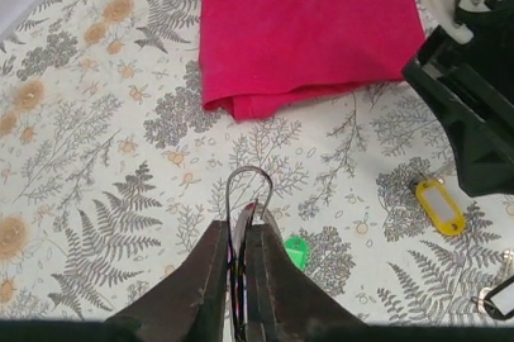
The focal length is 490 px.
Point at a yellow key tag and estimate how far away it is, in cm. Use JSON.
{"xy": [442, 210], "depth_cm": 38.5}
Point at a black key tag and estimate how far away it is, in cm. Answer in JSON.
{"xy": [513, 295], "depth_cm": 34.8}
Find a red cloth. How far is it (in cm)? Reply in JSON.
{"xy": [288, 33], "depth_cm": 46.8}
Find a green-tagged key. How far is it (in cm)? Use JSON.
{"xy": [301, 247], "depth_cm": 40.6}
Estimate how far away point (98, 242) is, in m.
0.465
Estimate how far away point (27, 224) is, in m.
0.497
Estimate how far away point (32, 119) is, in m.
0.552
